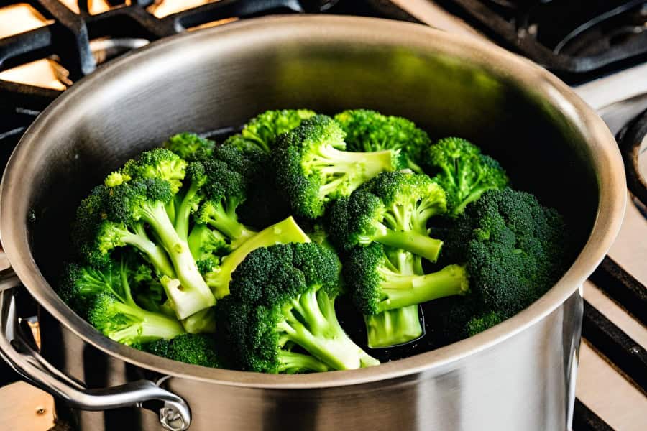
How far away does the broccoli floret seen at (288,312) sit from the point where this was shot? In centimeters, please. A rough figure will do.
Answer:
50 cm
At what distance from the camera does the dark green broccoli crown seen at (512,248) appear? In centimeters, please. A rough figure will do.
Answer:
53 cm
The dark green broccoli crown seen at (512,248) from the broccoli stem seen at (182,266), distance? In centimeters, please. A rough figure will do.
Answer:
15 cm
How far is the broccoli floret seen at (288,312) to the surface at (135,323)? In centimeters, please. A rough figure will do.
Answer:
7 cm
